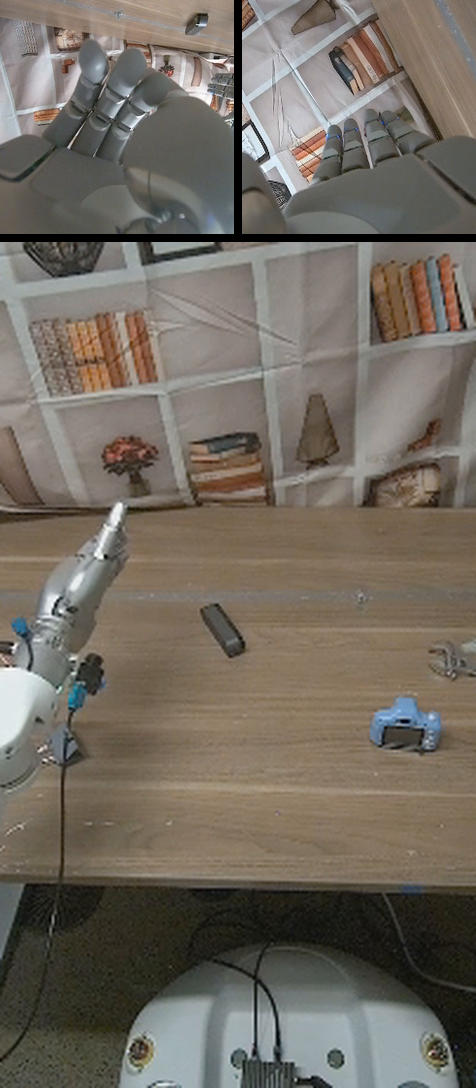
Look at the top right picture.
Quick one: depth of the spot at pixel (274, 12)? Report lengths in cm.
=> about 55.2 cm
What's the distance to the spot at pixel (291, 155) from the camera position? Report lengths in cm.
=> about 52.5 cm
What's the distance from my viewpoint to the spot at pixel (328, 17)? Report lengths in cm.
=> about 55.0 cm
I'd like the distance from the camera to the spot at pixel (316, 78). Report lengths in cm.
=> about 53.4 cm
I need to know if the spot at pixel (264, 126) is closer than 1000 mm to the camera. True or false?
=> true
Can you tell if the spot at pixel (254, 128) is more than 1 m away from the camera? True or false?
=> false
